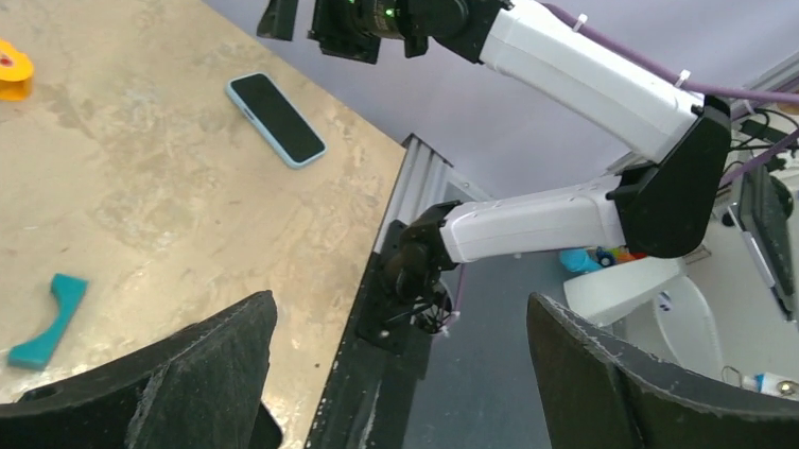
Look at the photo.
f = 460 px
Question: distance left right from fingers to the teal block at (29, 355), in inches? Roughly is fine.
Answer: Left by 12 inches

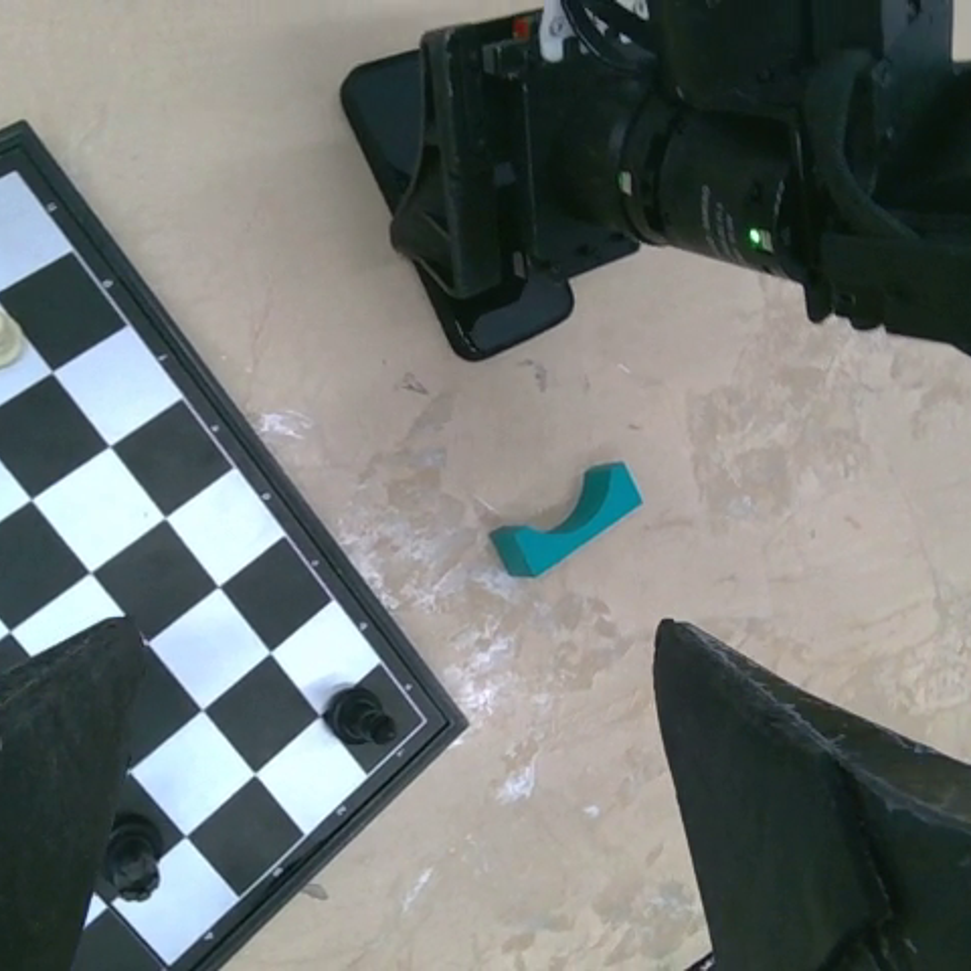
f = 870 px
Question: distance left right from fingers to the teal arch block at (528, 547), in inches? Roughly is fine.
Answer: Right by 2 inches

